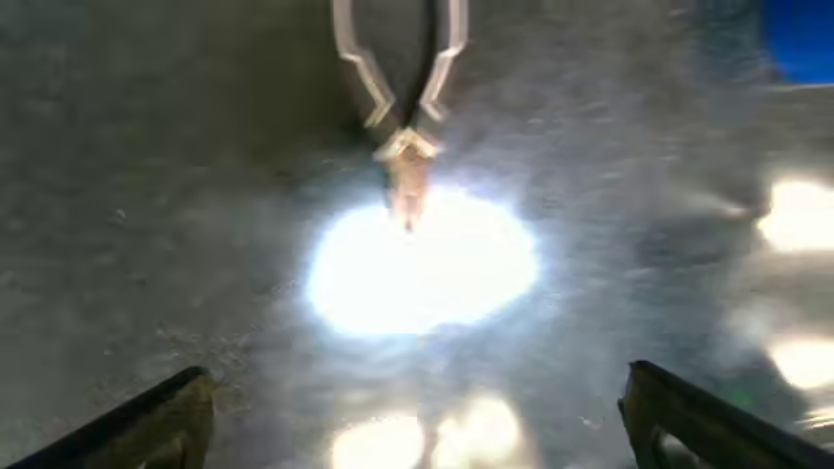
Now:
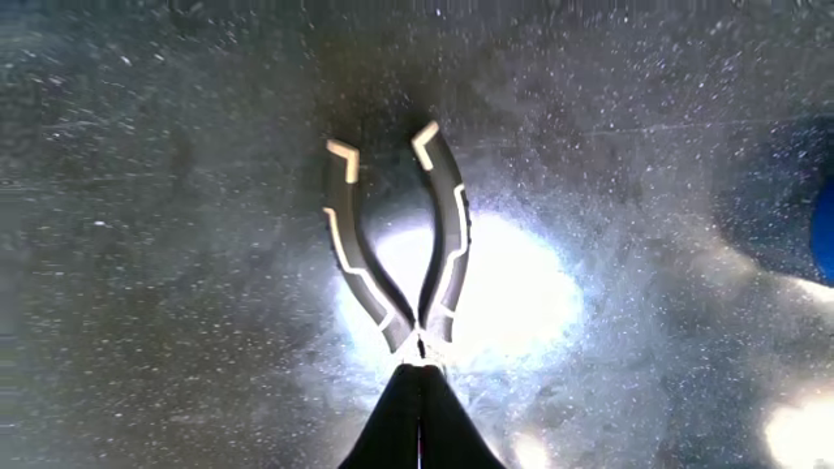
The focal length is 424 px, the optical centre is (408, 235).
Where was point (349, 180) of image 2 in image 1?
out of view
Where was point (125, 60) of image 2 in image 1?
out of view
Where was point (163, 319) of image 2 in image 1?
[169, 103]
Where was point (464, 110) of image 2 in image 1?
out of view
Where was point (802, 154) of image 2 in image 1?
out of view
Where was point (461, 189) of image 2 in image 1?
out of view
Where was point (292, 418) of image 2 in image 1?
[299, 212]
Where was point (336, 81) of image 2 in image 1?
out of view
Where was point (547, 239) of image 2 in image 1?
[536, 22]
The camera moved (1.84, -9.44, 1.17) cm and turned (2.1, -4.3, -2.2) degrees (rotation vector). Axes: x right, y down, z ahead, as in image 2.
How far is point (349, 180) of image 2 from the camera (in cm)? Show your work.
In image 1: out of view, so can't triangulate
Depth by eye ≈ 17.7 cm
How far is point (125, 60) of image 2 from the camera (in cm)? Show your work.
In image 1: out of view, so can't triangulate
Depth by eye ≈ 16.1 cm
